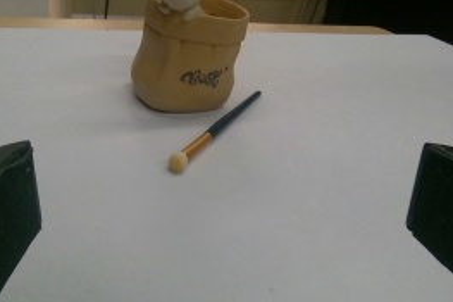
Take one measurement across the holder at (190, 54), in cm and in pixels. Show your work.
Physical size ≈ 7.2 cm
Edge pixels: (142, 43), (234, 65)
Size in the image = √((234 - 142)² + (65 - 43)²) = 95 px
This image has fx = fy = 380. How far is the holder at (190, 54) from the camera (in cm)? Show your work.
Distance = focal length × physical size / size in the image = 380 × 7.2 / 95 = 28.8 cm
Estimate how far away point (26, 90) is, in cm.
28.7
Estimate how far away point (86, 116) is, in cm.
27.1
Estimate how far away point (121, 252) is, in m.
0.178
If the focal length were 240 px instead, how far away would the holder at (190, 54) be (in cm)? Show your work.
Distance = focal length × physical size / size in the image = 240 × 7.2 / 95 = 18.2 cm
